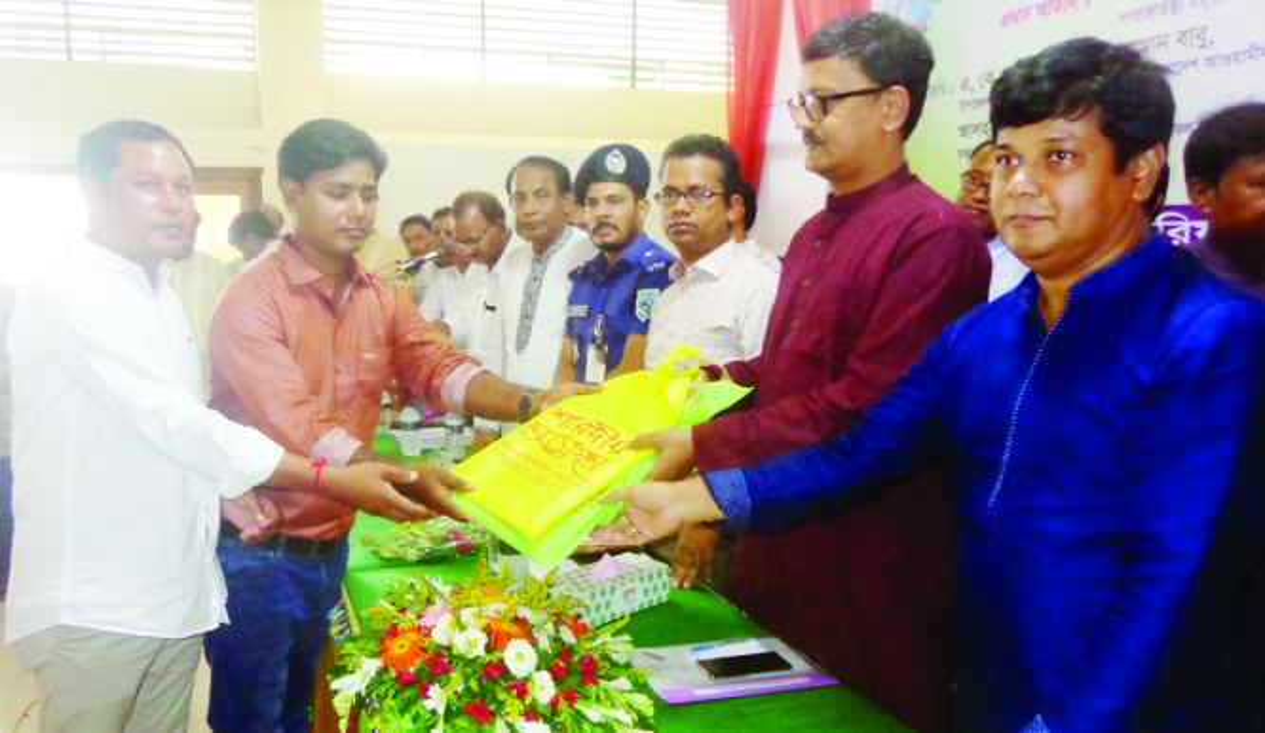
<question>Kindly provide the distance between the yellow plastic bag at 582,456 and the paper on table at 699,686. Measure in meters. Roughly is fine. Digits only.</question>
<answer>0.3</answer>
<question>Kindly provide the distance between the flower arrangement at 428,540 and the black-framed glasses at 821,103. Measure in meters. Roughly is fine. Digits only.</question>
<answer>1.1</answer>
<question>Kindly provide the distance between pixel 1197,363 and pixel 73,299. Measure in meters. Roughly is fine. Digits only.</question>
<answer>1.5</answer>
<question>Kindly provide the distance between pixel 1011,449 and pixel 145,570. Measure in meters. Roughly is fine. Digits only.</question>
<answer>1.3</answer>
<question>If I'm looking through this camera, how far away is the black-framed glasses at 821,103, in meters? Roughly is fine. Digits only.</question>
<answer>1.6</answer>
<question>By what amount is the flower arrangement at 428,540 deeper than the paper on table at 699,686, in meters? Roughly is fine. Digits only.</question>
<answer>0.6</answer>
